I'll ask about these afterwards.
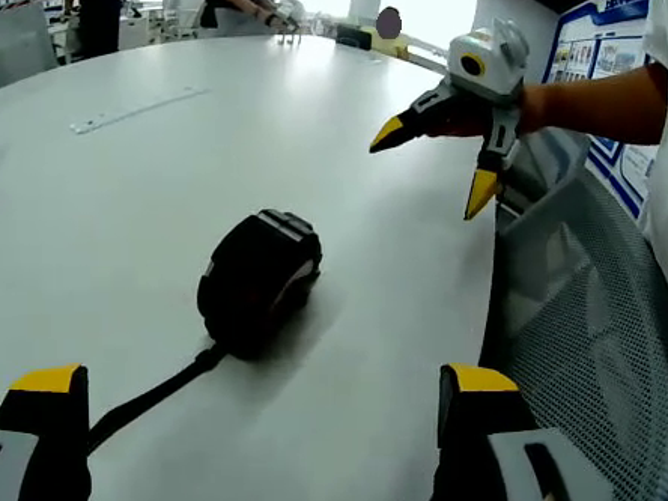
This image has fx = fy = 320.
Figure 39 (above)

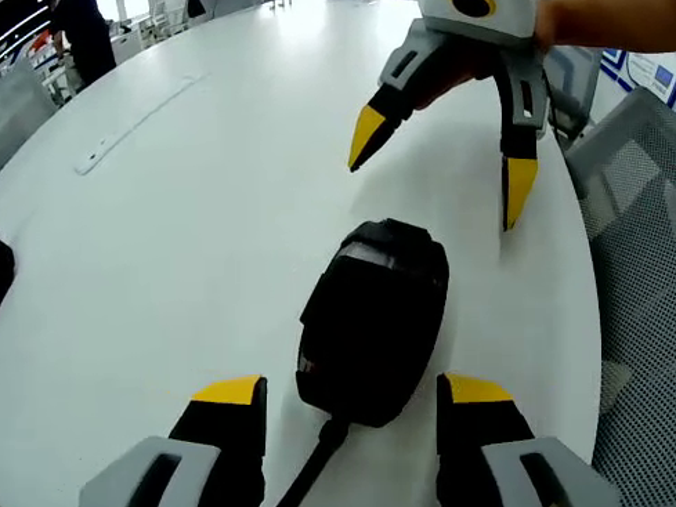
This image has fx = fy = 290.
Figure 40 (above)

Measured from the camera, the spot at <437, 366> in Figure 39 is 24.2 cm away.
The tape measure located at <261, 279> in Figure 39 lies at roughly 16.6 cm from the camera.
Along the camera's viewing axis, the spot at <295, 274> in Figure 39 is 17.9 cm out.
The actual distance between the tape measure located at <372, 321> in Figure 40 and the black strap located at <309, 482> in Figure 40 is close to 10.8 cm.
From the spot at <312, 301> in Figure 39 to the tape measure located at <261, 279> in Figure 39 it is 9.8 cm.
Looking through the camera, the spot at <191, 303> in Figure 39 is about 22.5 cm away.
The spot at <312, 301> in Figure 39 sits 25.7 cm from the camera.
